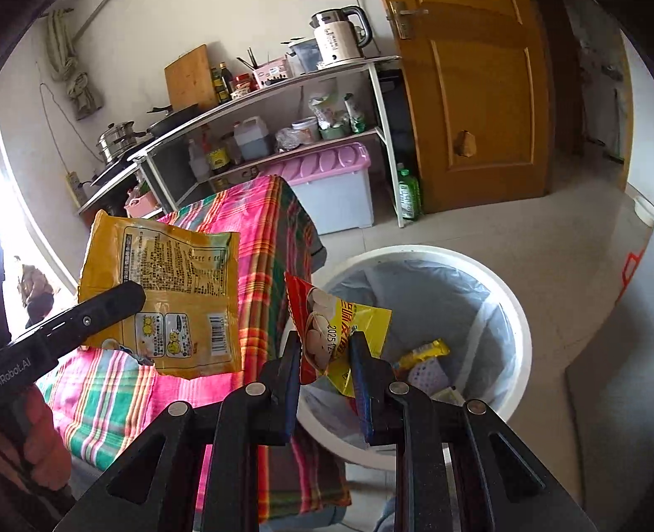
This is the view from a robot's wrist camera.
1. Work out how far the white trash bin at (510, 296) is from the camera's viewpoint.
[A] 20.8 cm
[B] 42.5 cm
[A] 20.8 cm
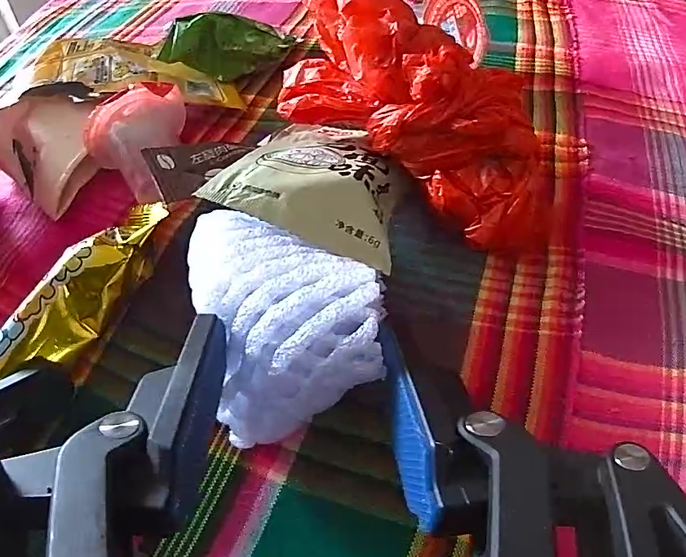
2. Work out how far the pale sachet at (316, 179) is from the camera's viewpoint.
[A] 13.5 cm
[B] 8.1 cm
[A] 13.5 cm
